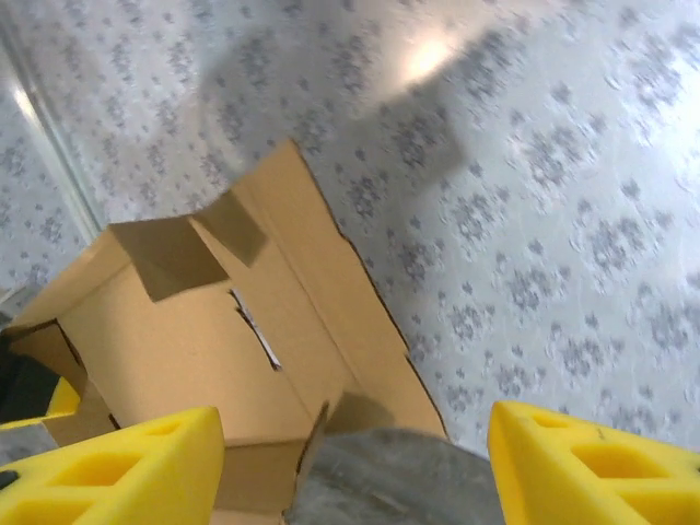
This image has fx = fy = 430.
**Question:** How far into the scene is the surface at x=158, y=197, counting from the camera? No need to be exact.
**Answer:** Approx. 26 inches.

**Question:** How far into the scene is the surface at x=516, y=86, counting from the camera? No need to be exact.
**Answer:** Approx. 12 inches.

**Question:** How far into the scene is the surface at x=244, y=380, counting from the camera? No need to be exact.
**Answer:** Approx. 12 inches.

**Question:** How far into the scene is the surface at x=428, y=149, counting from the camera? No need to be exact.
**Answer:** Approx. 15 inches.

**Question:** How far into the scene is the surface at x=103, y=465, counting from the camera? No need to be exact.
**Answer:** Approx. 3 inches.

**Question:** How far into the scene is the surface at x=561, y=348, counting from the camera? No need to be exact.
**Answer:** Approx. 16 inches.

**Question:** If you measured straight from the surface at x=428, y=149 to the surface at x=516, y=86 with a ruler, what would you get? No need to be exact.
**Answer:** Approx. 4 inches.

